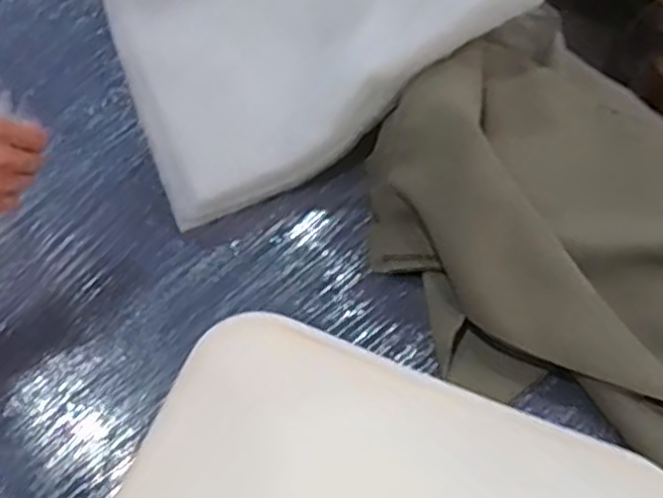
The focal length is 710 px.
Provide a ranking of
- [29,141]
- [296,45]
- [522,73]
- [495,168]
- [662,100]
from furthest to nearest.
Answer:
[662,100] → [522,73] → [296,45] → [495,168] → [29,141]

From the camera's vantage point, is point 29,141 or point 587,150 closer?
point 29,141

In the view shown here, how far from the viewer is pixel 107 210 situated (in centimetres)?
84.1

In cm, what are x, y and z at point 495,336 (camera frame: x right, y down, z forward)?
(17.1, 9.1, 76.3)

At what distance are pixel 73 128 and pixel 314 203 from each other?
1.076 feet

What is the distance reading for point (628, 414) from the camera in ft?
2.419

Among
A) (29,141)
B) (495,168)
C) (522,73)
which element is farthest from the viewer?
(522,73)

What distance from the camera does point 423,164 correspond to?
79.0 cm

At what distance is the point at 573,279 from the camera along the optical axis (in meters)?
0.752

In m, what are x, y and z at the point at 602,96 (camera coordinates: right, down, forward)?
(0.348, -0.197, 0.932)

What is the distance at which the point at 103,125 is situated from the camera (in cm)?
90.2

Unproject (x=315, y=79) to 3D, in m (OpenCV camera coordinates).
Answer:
(-0.019, -0.197, 0.820)

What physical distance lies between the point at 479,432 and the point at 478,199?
0.250 metres

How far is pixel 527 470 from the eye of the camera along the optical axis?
62.2 centimetres

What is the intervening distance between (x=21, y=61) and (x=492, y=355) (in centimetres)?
71.4

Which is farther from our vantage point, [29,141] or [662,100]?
[662,100]

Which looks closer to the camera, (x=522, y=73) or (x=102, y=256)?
(x=102, y=256)

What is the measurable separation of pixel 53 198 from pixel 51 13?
0.306 meters

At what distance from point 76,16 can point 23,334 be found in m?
0.469

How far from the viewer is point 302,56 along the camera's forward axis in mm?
844

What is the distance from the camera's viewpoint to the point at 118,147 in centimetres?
88.4

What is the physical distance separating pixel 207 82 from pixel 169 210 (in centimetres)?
16.7

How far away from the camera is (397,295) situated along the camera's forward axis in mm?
811
